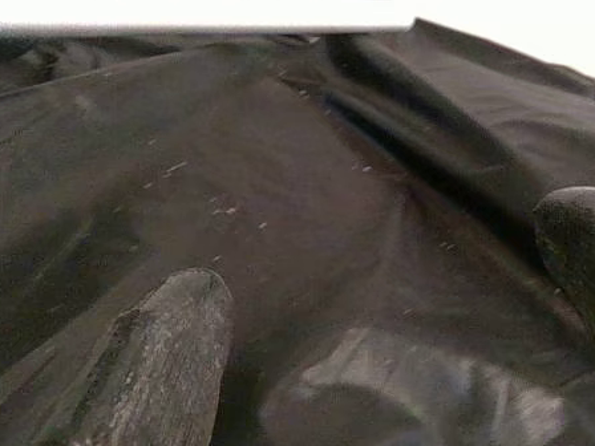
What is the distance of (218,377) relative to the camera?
8.9 centimetres

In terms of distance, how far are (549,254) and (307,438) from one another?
60mm

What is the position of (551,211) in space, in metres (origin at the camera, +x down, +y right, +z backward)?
(-0.002, 0.046, -0.095)

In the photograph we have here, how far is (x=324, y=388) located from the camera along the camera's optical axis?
0.122m

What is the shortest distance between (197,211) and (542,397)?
0.333ft

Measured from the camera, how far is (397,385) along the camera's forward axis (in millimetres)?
123

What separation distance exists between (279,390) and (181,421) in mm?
48

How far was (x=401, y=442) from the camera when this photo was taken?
11.3 centimetres

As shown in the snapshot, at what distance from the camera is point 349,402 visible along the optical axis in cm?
12.0

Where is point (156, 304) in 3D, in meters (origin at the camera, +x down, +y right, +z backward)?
(0.012, -0.021, -0.081)

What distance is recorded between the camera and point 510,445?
11.6 cm

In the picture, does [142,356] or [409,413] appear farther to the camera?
[409,413]

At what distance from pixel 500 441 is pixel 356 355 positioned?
3.6cm

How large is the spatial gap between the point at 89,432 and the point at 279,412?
59 mm

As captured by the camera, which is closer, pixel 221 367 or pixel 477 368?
pixel 221 367

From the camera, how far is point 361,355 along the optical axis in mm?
128

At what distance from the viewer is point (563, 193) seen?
94mm

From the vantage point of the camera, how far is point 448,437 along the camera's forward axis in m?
0.116

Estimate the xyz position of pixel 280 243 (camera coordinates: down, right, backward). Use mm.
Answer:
(6, -4, -153)
